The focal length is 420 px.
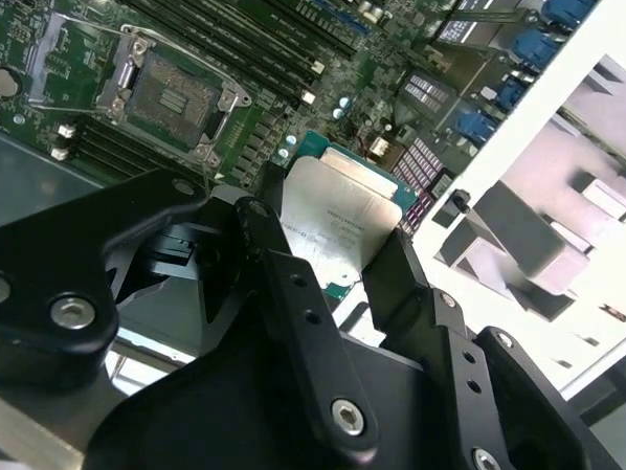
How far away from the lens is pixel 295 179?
137 millimetres

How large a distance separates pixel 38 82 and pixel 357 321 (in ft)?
0.80

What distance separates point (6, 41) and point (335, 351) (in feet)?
1.16

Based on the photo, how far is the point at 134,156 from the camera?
0.33 metres

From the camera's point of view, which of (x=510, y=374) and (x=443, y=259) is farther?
(x=443, y=259)

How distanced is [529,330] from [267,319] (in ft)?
1.50

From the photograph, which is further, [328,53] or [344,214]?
[328,53]

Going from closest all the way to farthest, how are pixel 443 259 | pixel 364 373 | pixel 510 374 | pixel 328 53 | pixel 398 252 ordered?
pixel 364 373 < pixel 510 374 < pixel 398 252 < pixel 328 53 < pixel 443 259

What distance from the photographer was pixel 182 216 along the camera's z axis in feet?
0.32

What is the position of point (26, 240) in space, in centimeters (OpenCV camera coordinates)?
(-4.8, 0.1, 6.8)

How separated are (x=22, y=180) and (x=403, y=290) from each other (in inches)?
11.70

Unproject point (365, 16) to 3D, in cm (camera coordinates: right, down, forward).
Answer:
(2.9, -12.1, 22.8)

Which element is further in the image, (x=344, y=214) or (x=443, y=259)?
(x=443, y=259)

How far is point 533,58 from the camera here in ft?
0.63

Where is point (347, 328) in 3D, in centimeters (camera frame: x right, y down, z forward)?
(2.0, 5.6, 25.0)

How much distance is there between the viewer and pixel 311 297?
0.272 ft

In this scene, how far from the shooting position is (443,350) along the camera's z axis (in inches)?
3.64

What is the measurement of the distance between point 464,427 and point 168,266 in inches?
2.88

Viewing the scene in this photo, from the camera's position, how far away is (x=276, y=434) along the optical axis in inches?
2.48

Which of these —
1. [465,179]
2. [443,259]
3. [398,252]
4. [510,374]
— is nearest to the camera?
[510,374]

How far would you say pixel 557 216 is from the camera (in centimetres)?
38.1

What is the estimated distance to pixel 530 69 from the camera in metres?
0.20

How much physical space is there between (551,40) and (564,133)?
0.19 m
